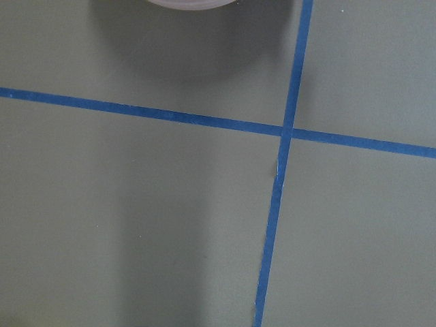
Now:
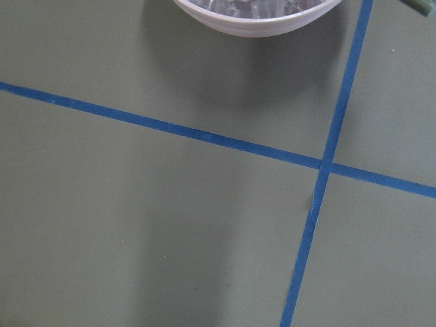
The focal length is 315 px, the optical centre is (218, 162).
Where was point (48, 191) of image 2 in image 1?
[18, 185]
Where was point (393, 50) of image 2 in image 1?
[342, 11]
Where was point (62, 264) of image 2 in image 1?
[42, 255]
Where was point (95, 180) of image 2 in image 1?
[63, 170]
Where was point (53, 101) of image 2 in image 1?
[11, 96]
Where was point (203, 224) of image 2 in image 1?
[174, 201]
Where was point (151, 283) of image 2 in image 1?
[131, 263]
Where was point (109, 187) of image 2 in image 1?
[78, 175]
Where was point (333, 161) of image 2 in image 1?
[293, 127]
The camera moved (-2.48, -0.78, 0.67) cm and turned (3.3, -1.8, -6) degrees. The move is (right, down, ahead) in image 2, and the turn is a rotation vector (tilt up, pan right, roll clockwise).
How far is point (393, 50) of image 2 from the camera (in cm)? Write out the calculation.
In image 1: (342, 11)
Lens distortion: small
Corrected for the turn = (342, 11) rotated by (-3.3, 1.8, 6) degrees = (364, 45)
Shift in x = 364 - 393 = -29 px
Pixels from centre = 364 - 218 = 146 px
Depth = (focal length · move right - pixels from centre · move ahead) / shift = (315 · (-2.48) - 146 · 0.67) / (-29) = (-781.2 - 97.82) / (-29) = -879.02 / (-29) = 30.3 cm
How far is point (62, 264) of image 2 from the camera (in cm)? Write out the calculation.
In image 1: (42, 255)
Lens distortion: small
Corrected for the turn = (42, 255) rotated by (-3.3, 1.8, 6) degrees = (42, 255)
Shift in x = 42 - 62 = -20 px
Pixels from centre = 42 - 218 = -176 px
Depth = (focal length · move right - pixels from centre · move ahead) / shift = (315 · (-2.48) - (-176) · 0.67) / (-20) = (-781.2 - (-117.92)) / (-20) = -663.28 / (-20) = 33.2 cm
